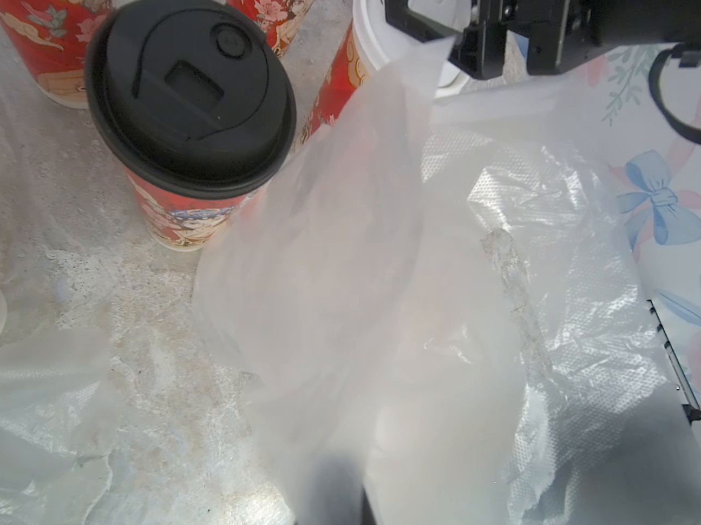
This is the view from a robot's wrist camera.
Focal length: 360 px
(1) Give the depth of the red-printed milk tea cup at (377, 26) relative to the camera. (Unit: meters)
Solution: 0.218 meters
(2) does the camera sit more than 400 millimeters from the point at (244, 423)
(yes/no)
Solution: no
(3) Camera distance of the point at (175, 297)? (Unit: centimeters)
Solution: 29.2 centimeters
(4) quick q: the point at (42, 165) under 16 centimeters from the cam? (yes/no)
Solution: no
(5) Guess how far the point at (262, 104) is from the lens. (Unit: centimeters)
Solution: 15.9 centimeters
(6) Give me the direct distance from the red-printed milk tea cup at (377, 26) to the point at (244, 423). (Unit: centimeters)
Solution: 28.9 centimeters
